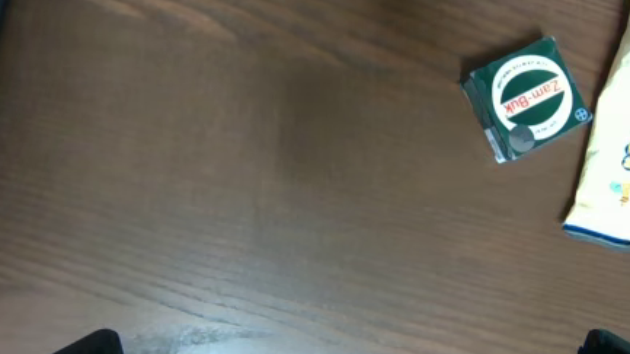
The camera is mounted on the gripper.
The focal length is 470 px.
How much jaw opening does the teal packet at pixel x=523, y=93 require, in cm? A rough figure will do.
Approx. 7 cm.

